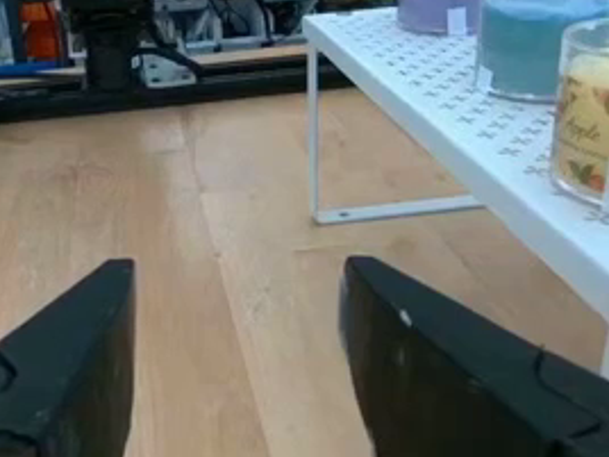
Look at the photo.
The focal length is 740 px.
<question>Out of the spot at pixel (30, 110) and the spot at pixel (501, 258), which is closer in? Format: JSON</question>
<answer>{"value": "spot at pixel (501, 258)"}</answer>
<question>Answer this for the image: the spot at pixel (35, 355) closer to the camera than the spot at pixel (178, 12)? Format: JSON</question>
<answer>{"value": true}</answer>
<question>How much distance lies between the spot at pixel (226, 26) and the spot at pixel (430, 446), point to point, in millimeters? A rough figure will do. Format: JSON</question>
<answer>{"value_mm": 2283}</answer>
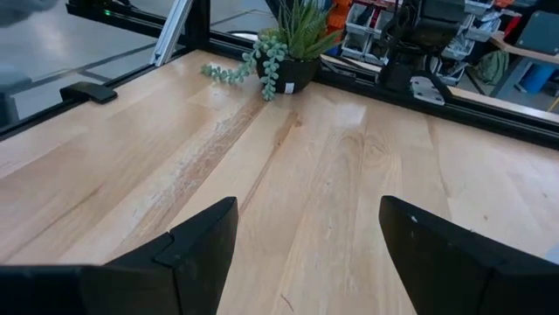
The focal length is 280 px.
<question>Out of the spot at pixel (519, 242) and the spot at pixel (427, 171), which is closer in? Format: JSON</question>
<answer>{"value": "spot at pixel (519, 242)"}</answer>
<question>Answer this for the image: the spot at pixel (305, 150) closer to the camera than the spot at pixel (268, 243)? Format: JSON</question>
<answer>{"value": false}</answer>
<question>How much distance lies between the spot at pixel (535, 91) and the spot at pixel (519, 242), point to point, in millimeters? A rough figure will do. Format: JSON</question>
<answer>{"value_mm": 3952}</answer>
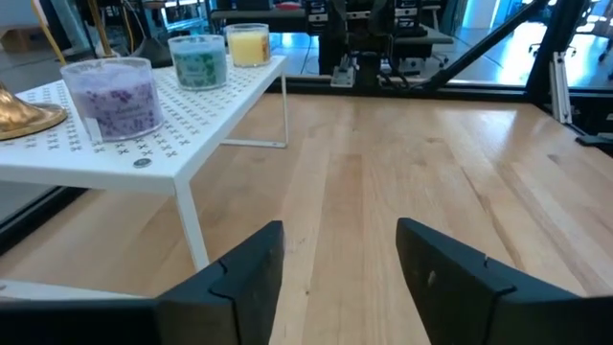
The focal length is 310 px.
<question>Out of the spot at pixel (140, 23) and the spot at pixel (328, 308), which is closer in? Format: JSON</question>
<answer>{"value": "spot at pixel (328, 308)"}</answer>
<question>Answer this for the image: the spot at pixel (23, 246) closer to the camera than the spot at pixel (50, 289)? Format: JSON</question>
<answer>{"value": false}</answer>
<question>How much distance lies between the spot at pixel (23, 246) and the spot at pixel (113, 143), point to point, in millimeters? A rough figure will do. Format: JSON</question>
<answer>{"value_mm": 220}</answer>
